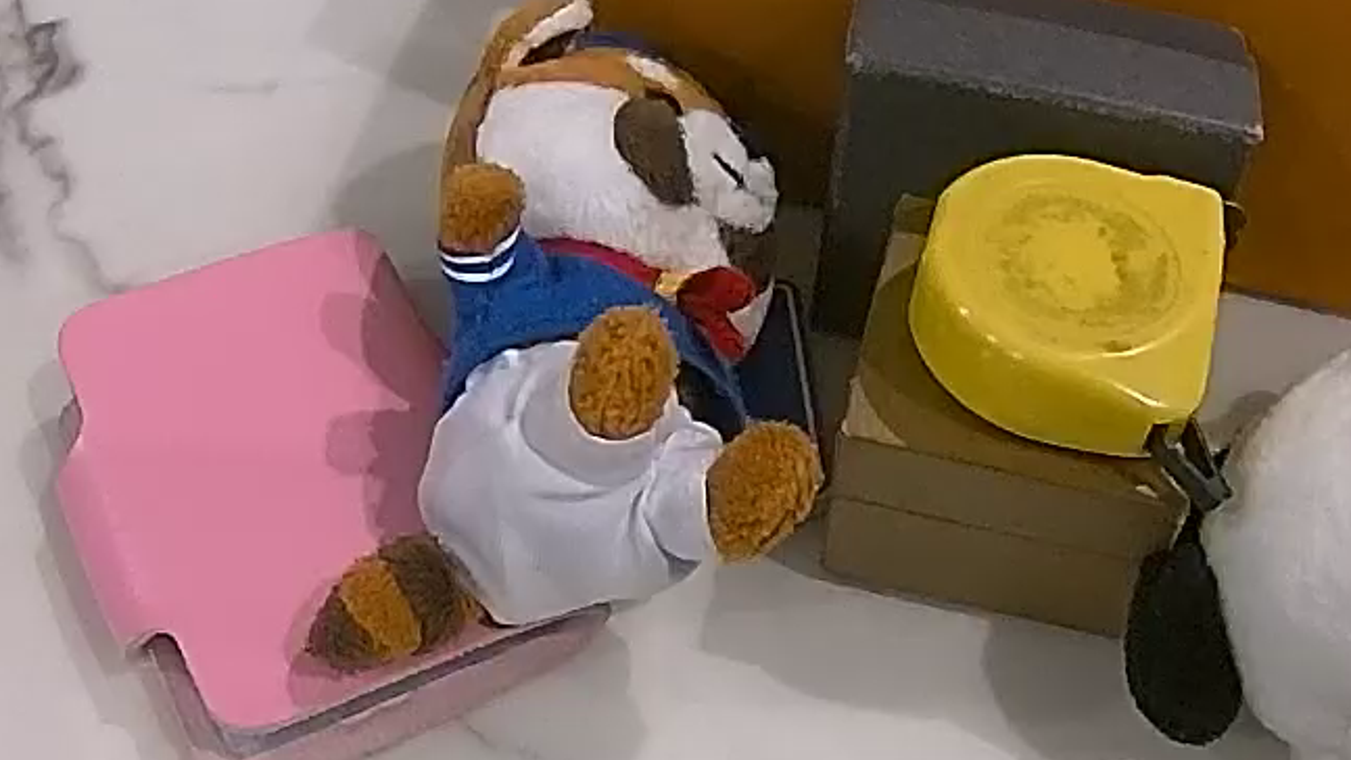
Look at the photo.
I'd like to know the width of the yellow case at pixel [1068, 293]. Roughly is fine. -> 48 millimetres, roughly.
